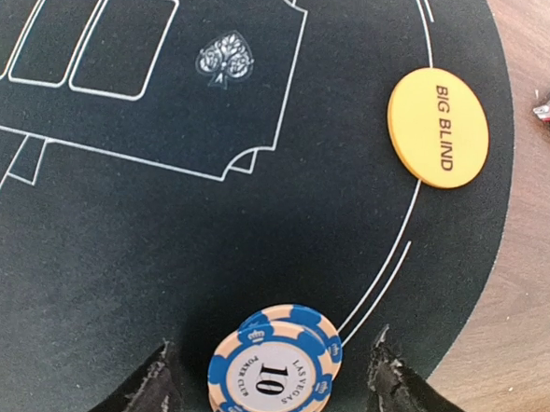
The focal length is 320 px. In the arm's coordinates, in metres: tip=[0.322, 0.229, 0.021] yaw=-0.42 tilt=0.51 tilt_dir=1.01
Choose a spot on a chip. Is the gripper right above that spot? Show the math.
Chip: pixel (270, 369)
Where the gripper would land: (273, 361)
Error right in the picture ≈ -0.001 m
Error up in the picture ≈ 0.001 m
Picture right, in the arm's axes = (cos(yaw), sin(yaw)) = (cos(-0.42), sin(-0.42)) = (0.913, -0.408)
Picture up, in the arm's axes = (-sin(yaw), cos(yaw)) = (0.408, 0.913)
Move = error right × picture right + error up × picture up = -0.001 × (0.913, -0.408) + 0.001 × (0.408, 0.913) = (-0.001, 0.001) m
Goal = tip + move = (0.322, 0.229) + (-0.001, 0.001) = (0.321, 0.230) m
Length of the move = √((-0.001)² + 0.001²) = 0.001 m
Lined up (within 0.02 m)? 0.001 < 0.02, so yes
